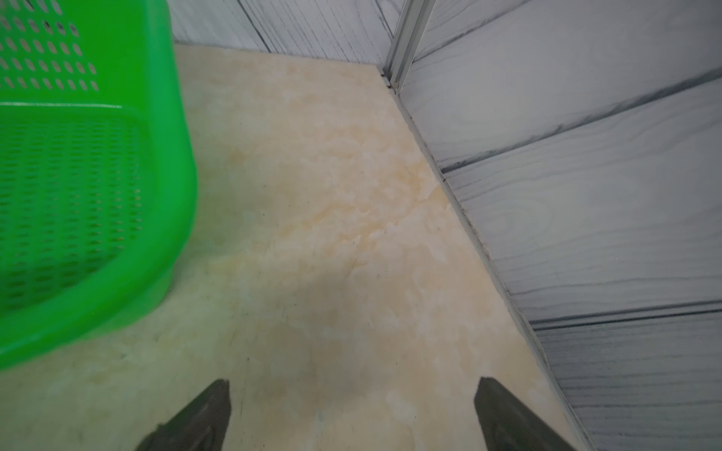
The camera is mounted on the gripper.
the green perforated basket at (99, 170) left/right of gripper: Left.
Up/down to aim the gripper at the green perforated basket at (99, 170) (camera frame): Up.
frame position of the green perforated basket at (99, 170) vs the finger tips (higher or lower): Higher.
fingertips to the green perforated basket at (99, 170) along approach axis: 13 centimeters.
